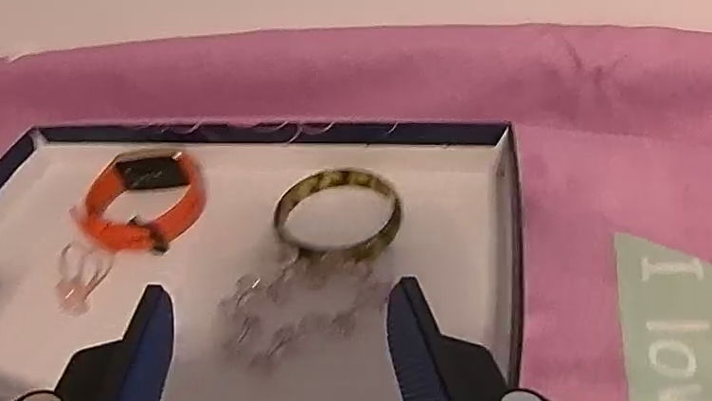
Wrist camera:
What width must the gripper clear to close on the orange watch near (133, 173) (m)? About 0.069 meters, judging by the image.
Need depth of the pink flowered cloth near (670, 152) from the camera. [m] That's 0.255 meters.
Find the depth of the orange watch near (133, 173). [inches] Approximately 12.7 inches.
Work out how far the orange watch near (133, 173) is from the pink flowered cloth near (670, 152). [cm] My estimate is 29.6 centimeters.
